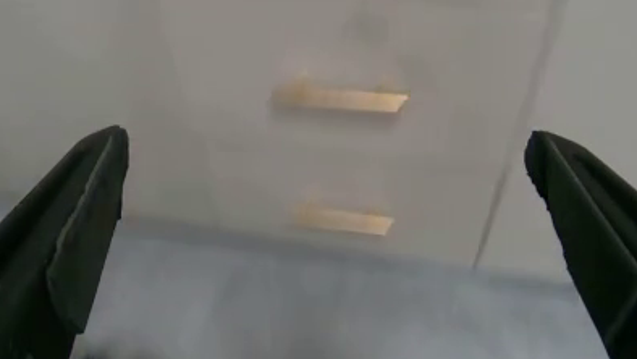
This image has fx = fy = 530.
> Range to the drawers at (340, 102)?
62.8 cm.
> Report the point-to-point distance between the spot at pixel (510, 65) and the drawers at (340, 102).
18.9 cm.
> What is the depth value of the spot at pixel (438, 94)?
60.0 cm.
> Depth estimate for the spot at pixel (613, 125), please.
59.0 cm.
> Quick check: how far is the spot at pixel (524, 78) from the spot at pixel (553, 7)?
8.5 cm.
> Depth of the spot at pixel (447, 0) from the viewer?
51.0 cm.
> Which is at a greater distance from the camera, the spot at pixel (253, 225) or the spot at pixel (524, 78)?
The spot at pixel (253, 225).
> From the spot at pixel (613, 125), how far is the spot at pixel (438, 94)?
18.9 cm.
